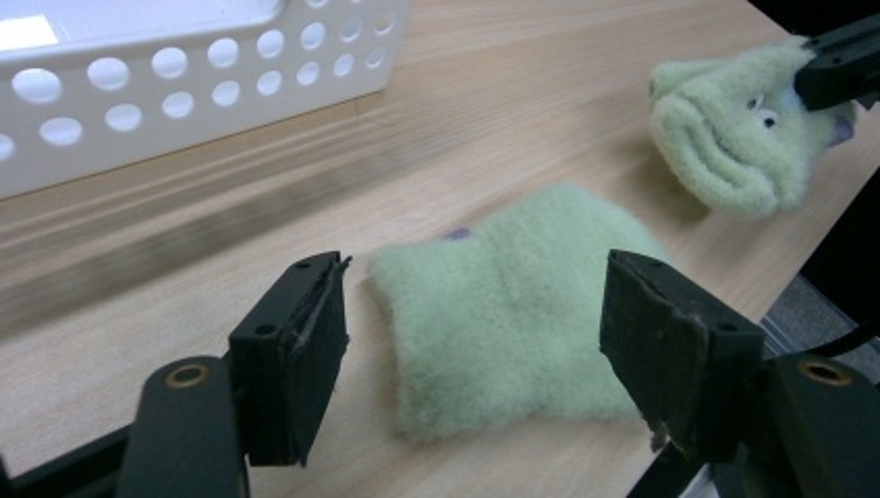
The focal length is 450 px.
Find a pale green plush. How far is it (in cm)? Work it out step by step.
Position in the image: (490, 295)
Edge pixels: (510, 206), (533, 414)
Size in pixels = √((533 − 510)² + (414 − 206)²) = 209 px
Physical size ≈ 6.8 cm
Distance from the camera = focal length × physical size / size in pixels = 450 × 6.8 / 209 = 14.6 cm
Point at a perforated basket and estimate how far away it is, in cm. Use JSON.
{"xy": [133, 81], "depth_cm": 11.9}
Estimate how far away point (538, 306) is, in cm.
13.6
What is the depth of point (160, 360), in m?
0.117
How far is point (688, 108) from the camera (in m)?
0.196
